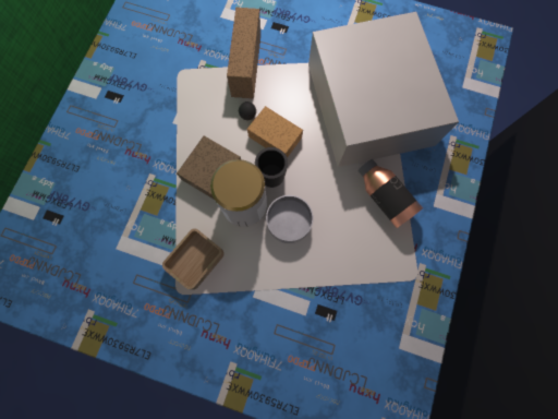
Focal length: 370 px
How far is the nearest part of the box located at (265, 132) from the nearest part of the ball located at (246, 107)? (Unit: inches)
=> 0.3
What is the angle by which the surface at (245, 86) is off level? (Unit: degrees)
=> 90
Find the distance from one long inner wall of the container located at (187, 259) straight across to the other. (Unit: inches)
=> 2.1
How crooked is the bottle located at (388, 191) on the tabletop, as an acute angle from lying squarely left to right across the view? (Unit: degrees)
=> 54
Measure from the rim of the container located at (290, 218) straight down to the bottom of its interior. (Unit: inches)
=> 0.9
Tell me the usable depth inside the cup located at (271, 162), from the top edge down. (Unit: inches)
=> 2.1
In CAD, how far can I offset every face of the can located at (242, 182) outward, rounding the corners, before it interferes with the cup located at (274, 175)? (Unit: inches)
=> 0.2
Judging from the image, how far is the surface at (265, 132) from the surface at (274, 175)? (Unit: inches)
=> 2.8
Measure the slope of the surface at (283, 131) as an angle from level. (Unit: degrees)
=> 0
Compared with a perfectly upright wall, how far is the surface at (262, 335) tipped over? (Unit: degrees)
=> 90
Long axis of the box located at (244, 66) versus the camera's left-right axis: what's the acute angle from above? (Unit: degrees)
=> 85
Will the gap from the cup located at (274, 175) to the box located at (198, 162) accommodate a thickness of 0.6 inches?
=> yes
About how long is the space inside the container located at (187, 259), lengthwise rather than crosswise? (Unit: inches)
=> 2.8
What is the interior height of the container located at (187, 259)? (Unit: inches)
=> 0.8
